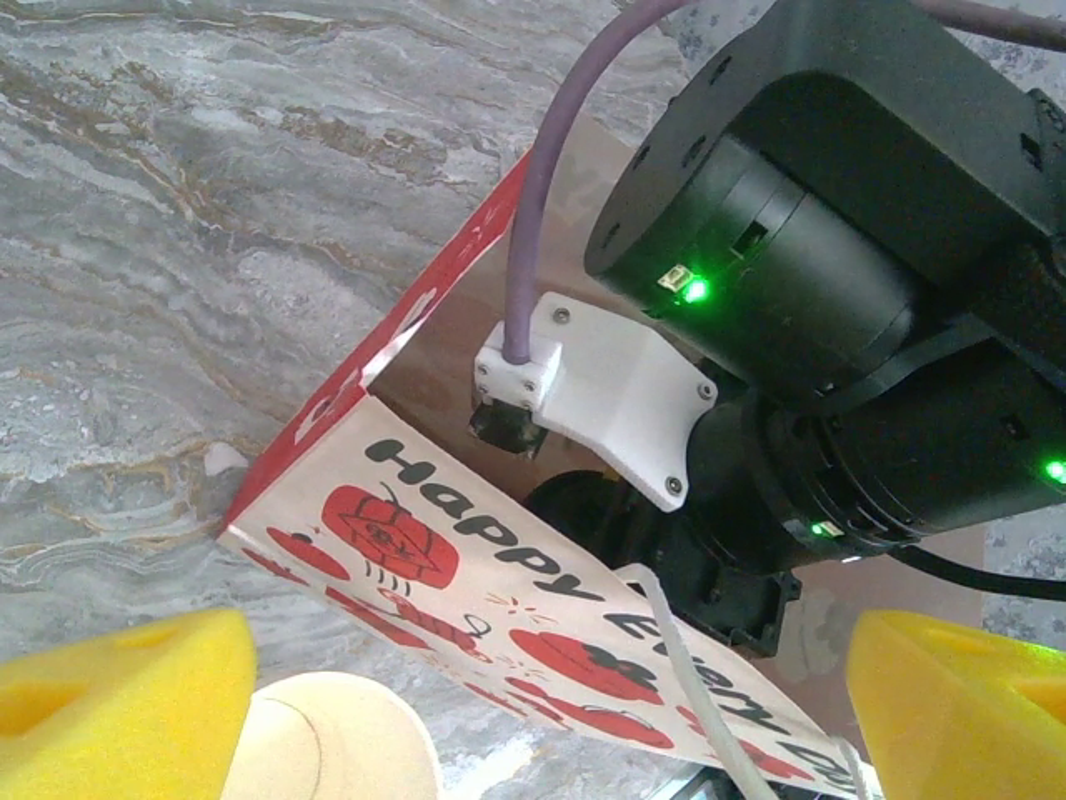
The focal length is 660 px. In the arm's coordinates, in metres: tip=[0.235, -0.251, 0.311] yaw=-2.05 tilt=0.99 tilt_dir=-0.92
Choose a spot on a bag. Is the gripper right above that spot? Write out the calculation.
Bag: at (500, 584)
Spot straight below the gripper: (295, 668)
Offset right in the image ≈ 0.044 m
Offset up in the image ≈ 0.023 m
Image right, in the arm's axes = (cos(yaw), sin(yaw)) = (cos(-2.05), sin(-2.05)) = (-0.461, -0.887)
Image up, in the arm's axes = (-sin(yaw), cos(yaw)) = (0.887, -0.461)
Move = offset right · image right + offset up · image up = 0.044 · (-0.461, -0.887) + 0.023 · (0.887, -0.461) = (0.000, -0.050) m
Target = tip + move = (0.235, -0.251) + (0.000, -0.050) = (0.235, -0.301) m
Length of the move = √(0.000² + (-0.050)²) = 0.050 m
Lined up (within 0.02 m)? 0.050 ≥ 0.02, so no
